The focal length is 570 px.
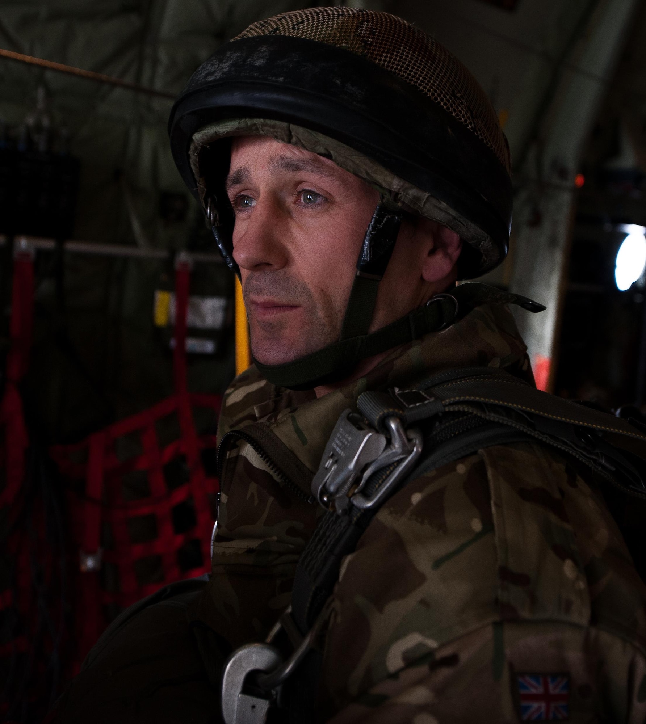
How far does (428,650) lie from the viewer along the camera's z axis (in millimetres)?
648

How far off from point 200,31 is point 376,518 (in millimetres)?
2837

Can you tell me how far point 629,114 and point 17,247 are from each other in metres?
4.20

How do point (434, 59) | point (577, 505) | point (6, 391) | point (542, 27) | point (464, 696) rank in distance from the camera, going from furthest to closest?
1. point (542, 27)
2. point (6, 391)
3. point (434, 59)
4. point (577, 505)
5. point (464, 696)

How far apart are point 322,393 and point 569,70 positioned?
359 cm

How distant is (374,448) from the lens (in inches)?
31.1

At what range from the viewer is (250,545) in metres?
1.03

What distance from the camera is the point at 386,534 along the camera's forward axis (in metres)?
0.74

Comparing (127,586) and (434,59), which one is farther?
(127,586)

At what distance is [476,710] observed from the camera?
0.63 metres

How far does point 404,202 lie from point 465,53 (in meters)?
2.97

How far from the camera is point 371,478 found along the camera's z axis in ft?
2.61

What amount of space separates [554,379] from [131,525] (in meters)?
3.08

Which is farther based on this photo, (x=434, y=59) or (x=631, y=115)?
(x=631, y=115)

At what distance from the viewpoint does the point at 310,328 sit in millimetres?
1147

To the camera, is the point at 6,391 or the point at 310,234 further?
the point at 6,391

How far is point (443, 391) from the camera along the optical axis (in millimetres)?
850

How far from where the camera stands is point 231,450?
1.17m

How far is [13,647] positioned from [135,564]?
0.74 metres

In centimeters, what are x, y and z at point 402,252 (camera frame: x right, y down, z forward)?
(17, -23, 118)

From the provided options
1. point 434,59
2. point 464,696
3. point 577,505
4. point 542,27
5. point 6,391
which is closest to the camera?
point 464,696

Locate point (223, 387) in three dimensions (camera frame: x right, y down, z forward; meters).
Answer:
(-0.57, 0.15, 3.25)

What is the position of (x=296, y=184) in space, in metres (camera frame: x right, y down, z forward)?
(-0.05, -0.36, 1.14)
